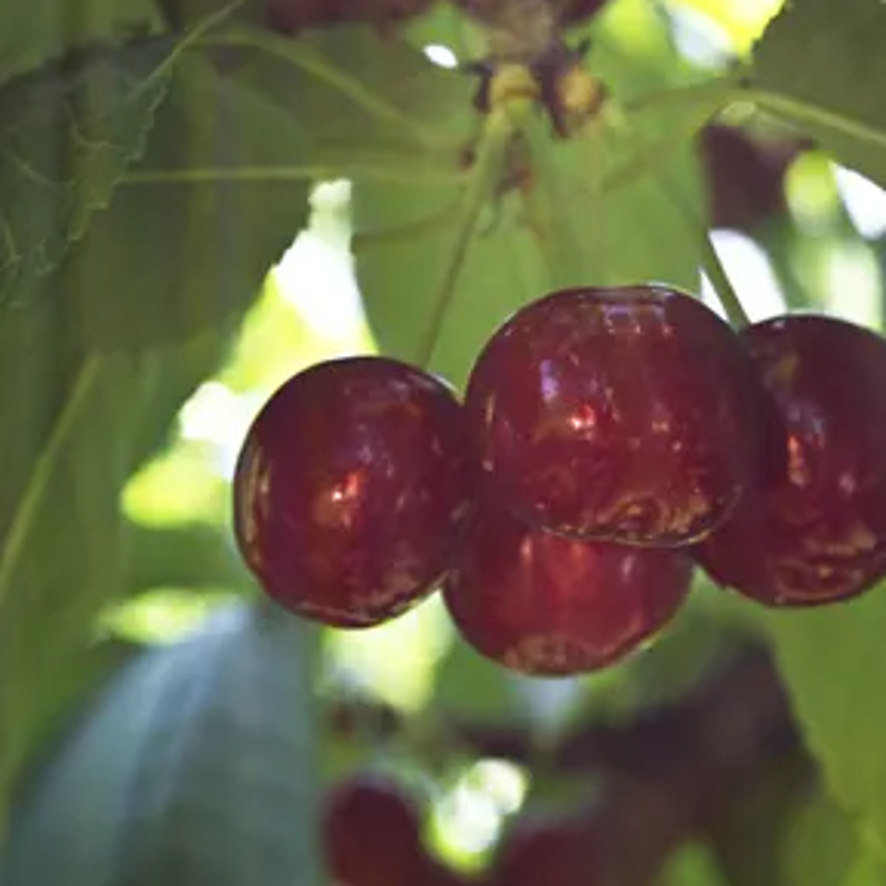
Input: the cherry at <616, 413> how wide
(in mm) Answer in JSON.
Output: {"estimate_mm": 22}
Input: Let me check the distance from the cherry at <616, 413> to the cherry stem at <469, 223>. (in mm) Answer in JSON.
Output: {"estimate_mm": 42}
